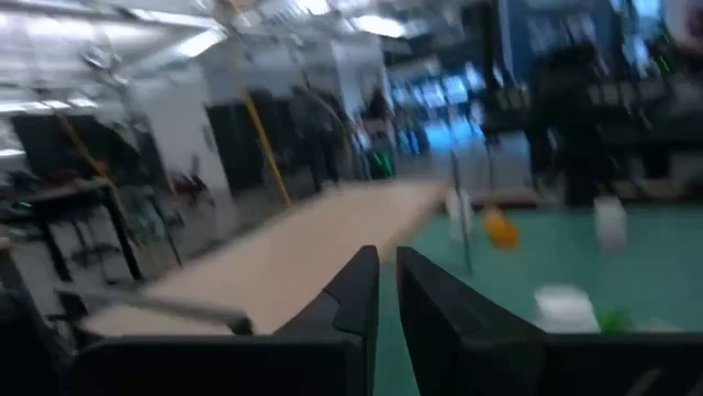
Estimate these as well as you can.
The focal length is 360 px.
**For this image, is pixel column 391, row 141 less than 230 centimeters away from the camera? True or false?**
False.

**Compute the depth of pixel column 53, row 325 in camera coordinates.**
Pixel column 53, row 325 is at a depth of 196 centimeters.

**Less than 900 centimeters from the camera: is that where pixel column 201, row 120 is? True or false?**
True.

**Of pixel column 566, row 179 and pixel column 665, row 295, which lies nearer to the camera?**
Looking at pixel column 566, row 179 and pixel column 665, row 295, the camera sits closer to pixel column 665, row 295.

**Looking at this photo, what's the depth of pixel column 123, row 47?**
The scene depth at pixel column 123, row 47 is 348 centimeters.

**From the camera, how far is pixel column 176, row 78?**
The scene depth at pixel column 176, row 78 is 379 centimeters.

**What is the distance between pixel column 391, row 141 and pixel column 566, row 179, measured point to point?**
Measured point to point, pixel column 391, row 141 and pixel column 566, row 179 are 355 centimeters apart.

